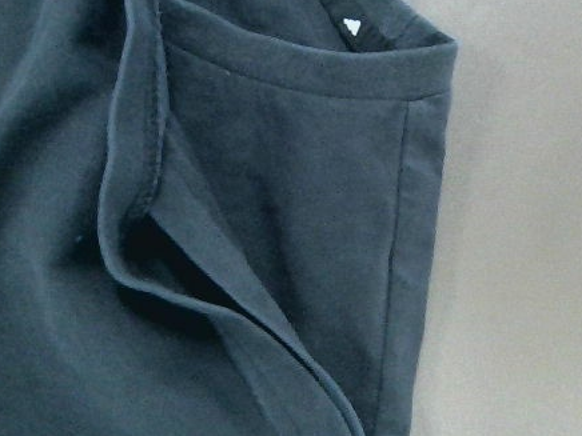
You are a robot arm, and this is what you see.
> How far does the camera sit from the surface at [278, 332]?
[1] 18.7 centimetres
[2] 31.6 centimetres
1
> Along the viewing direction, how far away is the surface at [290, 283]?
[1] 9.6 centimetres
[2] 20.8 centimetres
2
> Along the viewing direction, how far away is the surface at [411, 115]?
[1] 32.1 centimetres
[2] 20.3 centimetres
2
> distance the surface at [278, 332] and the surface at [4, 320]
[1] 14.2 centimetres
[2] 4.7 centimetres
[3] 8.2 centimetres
3
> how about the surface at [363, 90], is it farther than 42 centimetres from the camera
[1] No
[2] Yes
1
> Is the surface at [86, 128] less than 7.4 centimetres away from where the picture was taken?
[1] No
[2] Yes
1
